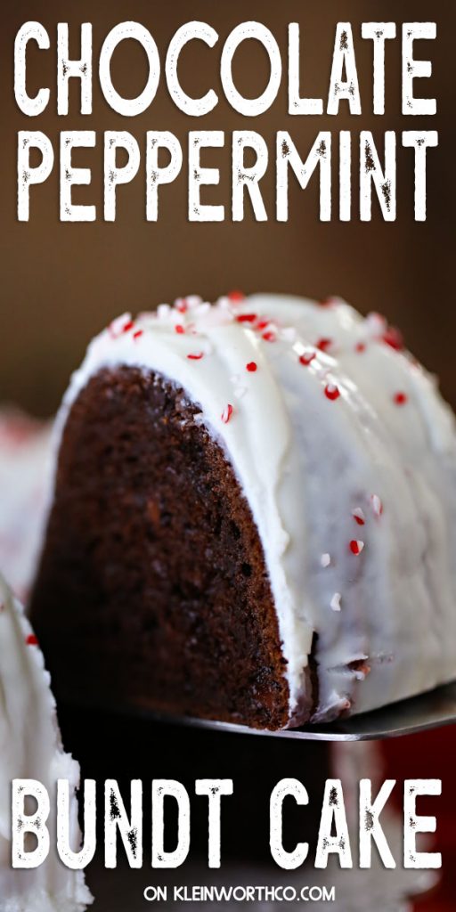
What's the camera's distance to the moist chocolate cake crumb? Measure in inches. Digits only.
13.9

